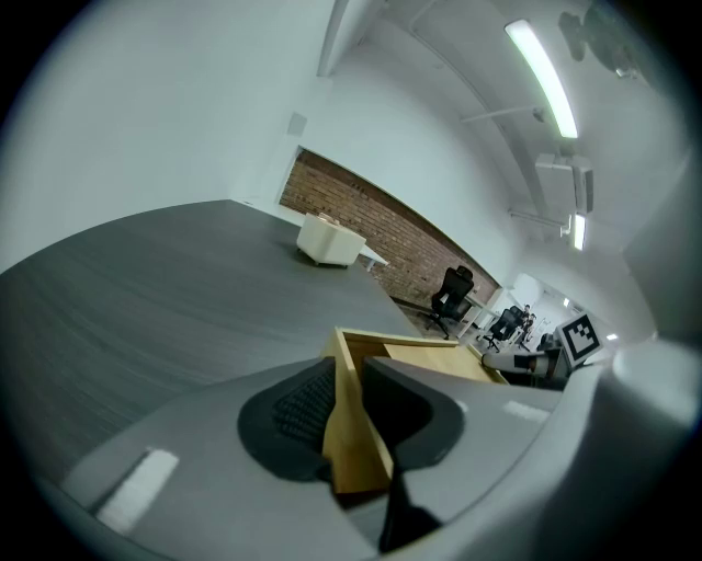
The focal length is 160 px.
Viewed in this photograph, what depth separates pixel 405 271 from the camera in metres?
2.437

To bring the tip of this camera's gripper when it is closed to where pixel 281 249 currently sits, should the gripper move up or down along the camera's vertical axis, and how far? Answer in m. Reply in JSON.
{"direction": "up", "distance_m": 0.141}

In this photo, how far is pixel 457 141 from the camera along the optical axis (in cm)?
158.5

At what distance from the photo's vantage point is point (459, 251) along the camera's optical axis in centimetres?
253.4

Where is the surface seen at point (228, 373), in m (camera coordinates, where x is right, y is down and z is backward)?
(-0.111, 0.089, -0.123)

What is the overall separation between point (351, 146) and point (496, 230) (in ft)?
9.690

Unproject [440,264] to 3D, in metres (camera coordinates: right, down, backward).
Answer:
(1.567, -0.230, -2.553)

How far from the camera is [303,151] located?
4.811 ft

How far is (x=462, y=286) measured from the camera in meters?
1.941

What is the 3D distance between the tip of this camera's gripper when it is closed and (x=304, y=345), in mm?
119

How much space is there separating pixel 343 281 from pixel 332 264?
0.114 meters

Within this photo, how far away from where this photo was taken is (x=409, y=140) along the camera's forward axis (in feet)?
4.947

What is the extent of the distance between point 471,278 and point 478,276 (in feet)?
5.035

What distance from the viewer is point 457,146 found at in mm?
1614

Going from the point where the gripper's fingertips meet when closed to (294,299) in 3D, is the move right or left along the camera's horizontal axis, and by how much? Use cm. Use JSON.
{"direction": "left", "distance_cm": 10.1}

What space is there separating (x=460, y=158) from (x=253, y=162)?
8.095ft

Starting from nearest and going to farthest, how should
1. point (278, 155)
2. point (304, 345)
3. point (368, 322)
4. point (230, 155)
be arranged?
point (304, 345), point (368, 322), point (230, 155), point (278, 155)

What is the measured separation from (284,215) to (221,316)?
3.415ft

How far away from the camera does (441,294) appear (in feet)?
7.347

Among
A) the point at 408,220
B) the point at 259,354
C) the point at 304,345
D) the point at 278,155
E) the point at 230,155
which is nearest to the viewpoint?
the point at 259,354

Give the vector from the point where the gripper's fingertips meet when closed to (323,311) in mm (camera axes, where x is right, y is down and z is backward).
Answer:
(-52, 8, -185)

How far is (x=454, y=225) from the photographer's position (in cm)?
215.0

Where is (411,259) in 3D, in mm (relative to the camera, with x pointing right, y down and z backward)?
(974, -289, -2374)

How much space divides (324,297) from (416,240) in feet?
7.408

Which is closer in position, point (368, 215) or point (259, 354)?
point (259, 354)

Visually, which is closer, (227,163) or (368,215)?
(227,163)

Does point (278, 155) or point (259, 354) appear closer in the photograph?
point (259, 354)
